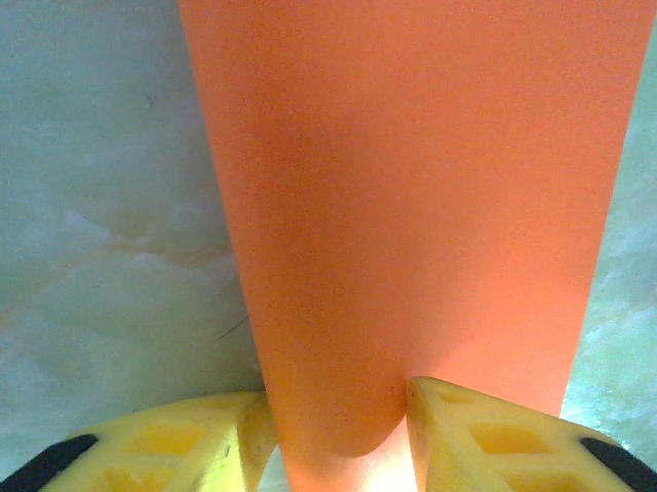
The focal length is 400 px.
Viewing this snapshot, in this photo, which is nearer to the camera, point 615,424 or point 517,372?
point 517,372

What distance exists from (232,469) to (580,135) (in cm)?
9.7

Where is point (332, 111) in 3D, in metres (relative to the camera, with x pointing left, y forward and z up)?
(-0.001, 0.066, 0.022)

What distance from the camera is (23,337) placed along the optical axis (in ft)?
0.217

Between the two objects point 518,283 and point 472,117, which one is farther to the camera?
point 518,283

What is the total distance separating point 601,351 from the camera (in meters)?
0.127

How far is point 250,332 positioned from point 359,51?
0.055m

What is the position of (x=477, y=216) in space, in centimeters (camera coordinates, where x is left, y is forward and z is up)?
(-3.2, 8.5, 0.6)

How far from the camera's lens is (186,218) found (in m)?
0.067

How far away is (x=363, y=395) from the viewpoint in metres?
0.091

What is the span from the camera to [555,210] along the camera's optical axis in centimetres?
9.3

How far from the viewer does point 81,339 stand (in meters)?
0.070

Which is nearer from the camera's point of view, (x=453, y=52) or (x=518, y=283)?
(x=453, y=52)

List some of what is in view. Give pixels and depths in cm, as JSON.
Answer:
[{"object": "paper", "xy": [412, 186], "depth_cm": 7.7}]

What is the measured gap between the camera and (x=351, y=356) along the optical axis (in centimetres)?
8.6

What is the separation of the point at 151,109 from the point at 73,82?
0.010 metres

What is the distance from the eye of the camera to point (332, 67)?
63 millimetres

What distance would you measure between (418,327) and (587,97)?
6.0cm
